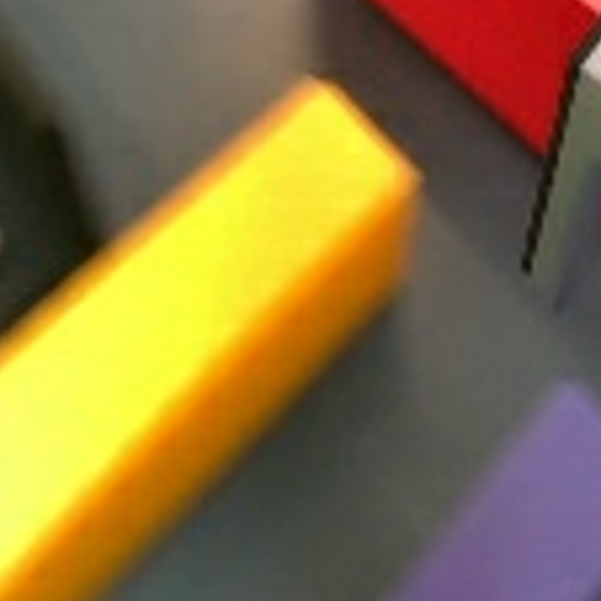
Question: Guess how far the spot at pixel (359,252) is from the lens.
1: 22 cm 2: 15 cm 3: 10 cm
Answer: 1

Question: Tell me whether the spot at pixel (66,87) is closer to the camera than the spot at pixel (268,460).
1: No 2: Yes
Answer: 1

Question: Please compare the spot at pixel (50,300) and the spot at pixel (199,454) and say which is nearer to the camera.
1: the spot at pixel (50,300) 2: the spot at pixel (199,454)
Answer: 2

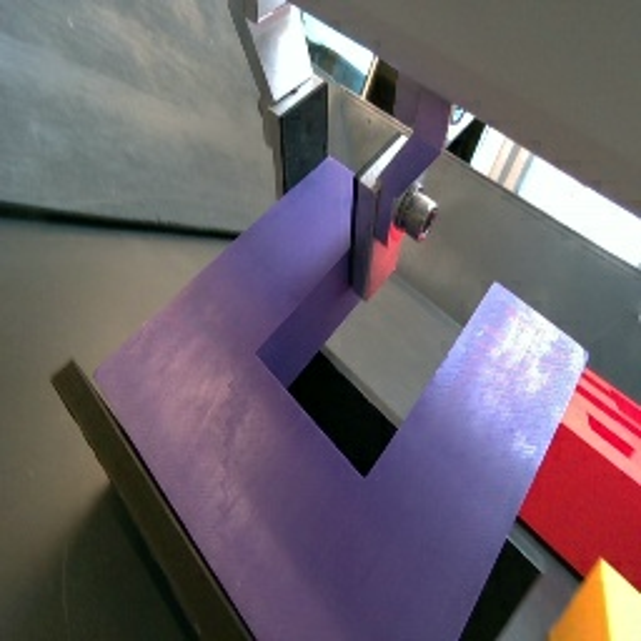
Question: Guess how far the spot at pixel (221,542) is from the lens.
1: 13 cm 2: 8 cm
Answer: 1

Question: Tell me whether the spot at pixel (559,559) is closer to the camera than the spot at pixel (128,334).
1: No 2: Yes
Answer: 1

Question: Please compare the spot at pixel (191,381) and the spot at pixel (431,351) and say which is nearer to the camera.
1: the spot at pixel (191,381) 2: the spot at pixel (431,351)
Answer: 1

